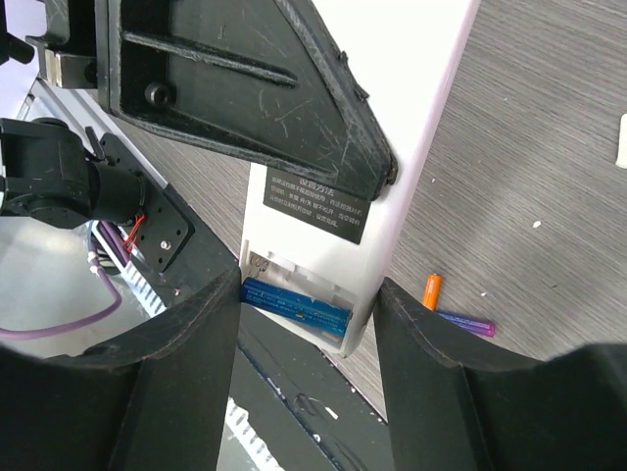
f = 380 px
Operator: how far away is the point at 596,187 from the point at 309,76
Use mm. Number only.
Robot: 247
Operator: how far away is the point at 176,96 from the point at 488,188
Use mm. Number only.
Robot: 241
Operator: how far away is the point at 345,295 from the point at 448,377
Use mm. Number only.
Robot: 66
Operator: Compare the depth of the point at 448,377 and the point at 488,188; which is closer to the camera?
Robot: point at 448,377
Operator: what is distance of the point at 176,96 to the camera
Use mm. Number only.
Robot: 115
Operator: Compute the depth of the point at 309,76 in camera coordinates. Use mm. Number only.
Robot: 96
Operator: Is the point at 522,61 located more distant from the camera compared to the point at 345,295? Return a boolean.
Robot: true
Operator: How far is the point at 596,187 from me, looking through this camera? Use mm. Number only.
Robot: 254
